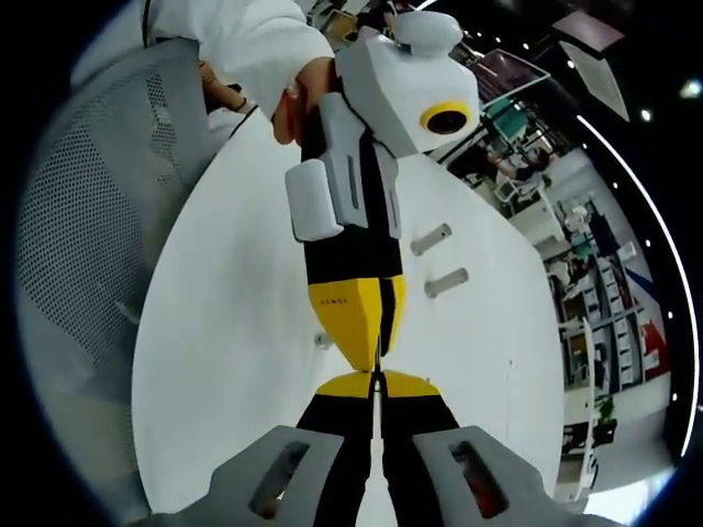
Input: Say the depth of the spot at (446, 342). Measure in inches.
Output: 12.2
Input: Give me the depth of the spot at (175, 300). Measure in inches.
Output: 6.1
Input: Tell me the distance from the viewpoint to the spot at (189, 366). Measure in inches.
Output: 5.6
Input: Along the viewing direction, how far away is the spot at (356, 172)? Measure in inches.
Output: 3.9
